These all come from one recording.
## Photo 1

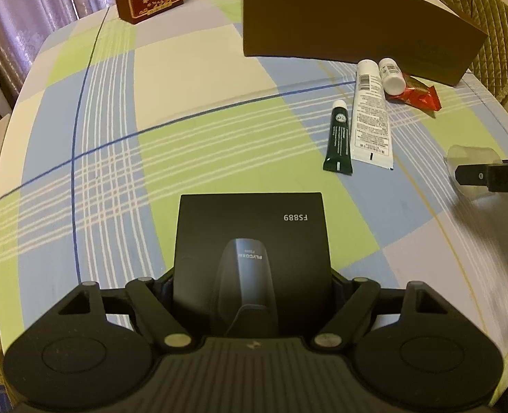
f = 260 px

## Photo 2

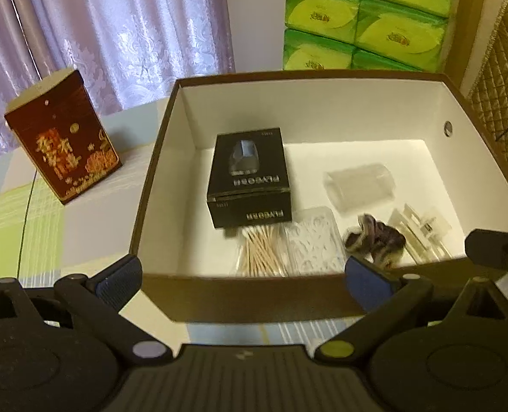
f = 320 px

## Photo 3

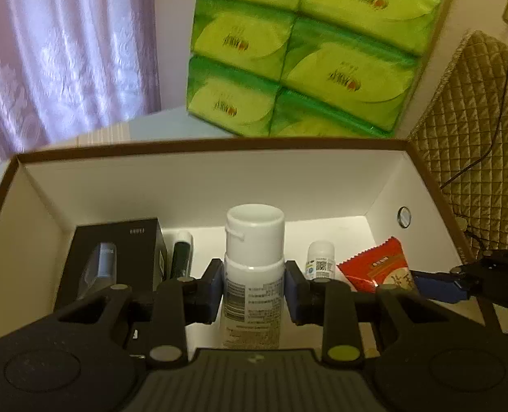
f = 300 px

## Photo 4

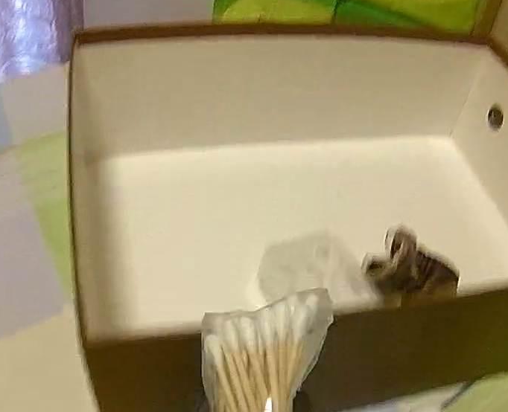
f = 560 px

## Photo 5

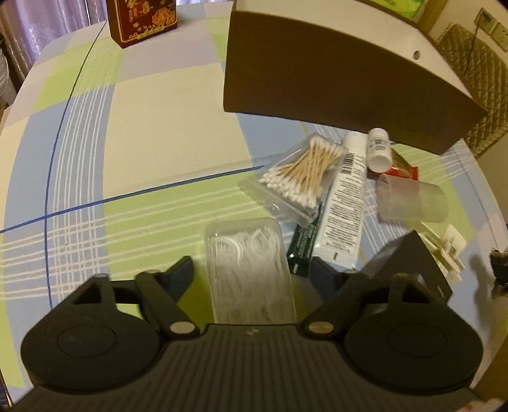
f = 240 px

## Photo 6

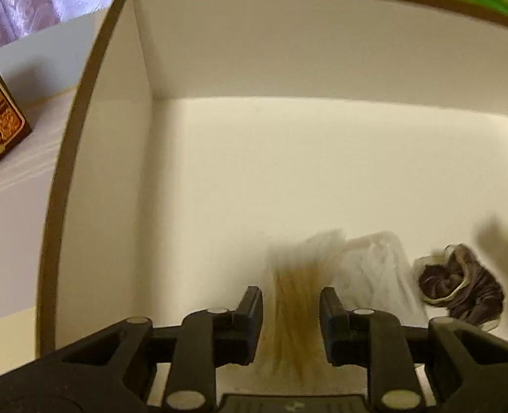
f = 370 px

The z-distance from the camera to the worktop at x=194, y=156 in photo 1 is 20.7 cm.
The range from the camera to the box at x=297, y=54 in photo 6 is 24.9 cm.
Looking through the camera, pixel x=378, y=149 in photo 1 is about 21.2 cm away.
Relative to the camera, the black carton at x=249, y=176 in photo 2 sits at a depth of 31.2 cm.
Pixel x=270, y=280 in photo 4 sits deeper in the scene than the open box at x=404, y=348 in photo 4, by 7.8 cm.
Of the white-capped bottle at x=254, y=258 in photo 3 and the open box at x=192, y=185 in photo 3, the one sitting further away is the open box.
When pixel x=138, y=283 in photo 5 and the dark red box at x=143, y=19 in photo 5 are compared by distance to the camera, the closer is pixel x=138, y=283 in photo 5.
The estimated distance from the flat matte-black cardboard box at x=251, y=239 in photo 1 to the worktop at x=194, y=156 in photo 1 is 11.3 cm.
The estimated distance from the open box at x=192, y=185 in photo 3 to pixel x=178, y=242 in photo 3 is 6.4 cm.
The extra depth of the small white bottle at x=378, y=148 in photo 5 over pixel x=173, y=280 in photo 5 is 10.3 cm.
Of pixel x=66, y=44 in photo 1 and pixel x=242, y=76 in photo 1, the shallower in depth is pixel x=242, y=76 in photo 1.
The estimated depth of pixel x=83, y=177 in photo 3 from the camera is 21.8 cm.
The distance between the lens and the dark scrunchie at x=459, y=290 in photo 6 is 19.3 cm.
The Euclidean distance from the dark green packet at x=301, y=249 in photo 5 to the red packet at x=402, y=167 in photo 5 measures 15.2 cm.
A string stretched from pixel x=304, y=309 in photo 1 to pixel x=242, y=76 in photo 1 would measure 23.7 cm.
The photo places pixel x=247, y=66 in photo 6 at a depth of 25.8 cm.
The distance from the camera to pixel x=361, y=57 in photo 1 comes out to 26.3 cm.
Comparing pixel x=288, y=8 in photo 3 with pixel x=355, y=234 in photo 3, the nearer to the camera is pixel x=288, y=8 in photo 3.
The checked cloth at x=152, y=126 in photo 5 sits 22.5 cm from the camera.
